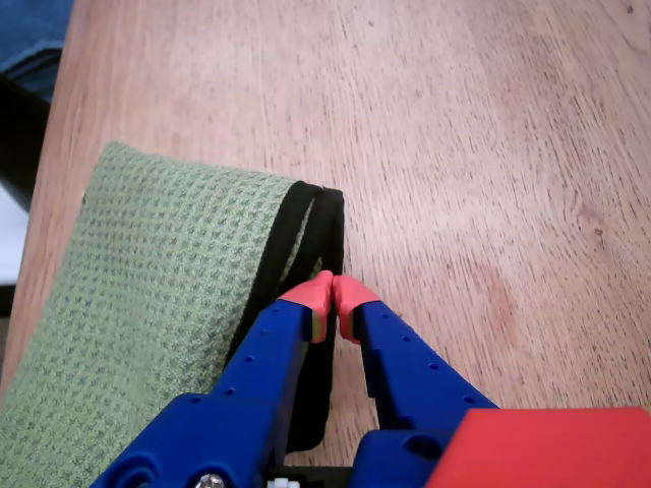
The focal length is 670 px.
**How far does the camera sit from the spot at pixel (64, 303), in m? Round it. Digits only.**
0.22

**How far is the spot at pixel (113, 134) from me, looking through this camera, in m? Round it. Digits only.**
0.27

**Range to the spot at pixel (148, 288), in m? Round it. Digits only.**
0.20

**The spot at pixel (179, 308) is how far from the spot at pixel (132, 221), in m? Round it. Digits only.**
0.04

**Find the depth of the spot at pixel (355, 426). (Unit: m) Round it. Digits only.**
0.21

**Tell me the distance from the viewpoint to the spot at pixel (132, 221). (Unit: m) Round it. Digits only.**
0.21

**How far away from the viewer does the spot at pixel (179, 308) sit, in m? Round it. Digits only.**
0.19

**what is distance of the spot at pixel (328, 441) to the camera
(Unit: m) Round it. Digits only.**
0.21

